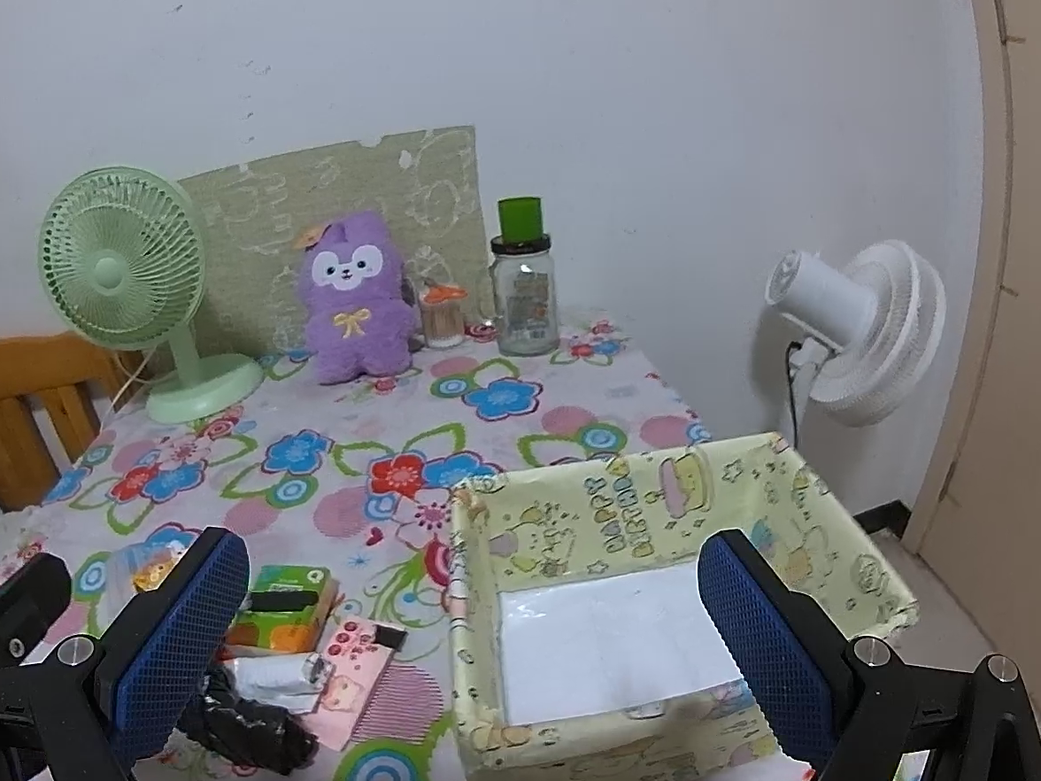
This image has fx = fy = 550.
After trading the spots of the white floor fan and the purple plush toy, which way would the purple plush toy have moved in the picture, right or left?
Right.
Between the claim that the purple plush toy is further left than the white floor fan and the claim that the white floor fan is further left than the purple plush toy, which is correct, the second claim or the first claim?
The first claim.
